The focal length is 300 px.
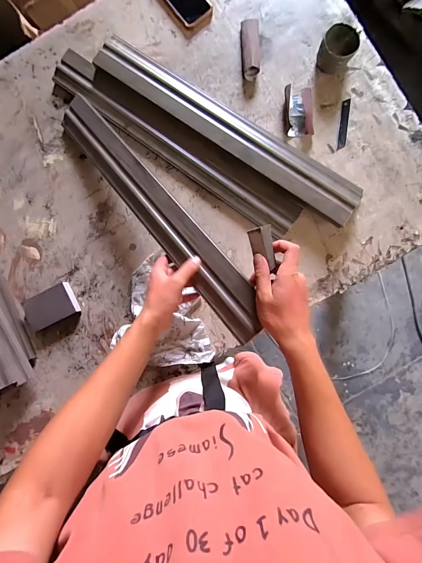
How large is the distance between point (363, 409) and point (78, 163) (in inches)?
60.45

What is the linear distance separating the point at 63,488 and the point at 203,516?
178mm

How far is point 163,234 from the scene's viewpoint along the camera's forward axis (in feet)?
1.675

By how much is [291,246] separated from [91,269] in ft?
1.425

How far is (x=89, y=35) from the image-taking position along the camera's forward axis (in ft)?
2.172

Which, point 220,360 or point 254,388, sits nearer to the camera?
point 254,388

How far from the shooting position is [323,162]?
609 millimetres

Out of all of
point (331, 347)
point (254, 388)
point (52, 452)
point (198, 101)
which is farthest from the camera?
point (331, 347)

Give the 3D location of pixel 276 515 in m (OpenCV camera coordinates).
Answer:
(0.051, 0.182, 0.231)

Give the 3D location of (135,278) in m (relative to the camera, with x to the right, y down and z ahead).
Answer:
(-0.155, -0.007, 0.612)

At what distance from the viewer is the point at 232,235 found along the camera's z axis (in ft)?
2.020

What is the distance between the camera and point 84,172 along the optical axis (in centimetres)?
64.1

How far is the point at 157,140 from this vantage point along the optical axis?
2.039ft

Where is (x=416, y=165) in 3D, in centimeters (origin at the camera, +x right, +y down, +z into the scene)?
(41.3, -23.2, 59.5)

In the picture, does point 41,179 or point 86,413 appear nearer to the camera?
point 86,413

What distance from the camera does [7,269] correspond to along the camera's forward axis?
2.170ft

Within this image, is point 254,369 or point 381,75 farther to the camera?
point 381,75

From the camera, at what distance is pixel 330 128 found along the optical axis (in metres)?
0.602

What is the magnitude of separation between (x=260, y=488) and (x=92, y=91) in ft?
2.492

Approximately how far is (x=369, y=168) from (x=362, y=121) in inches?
3.86

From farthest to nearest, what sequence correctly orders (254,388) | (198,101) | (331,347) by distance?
(331,347) > (198,101) > (254,388)

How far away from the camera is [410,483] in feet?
4.597

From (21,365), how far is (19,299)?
0.141 meters
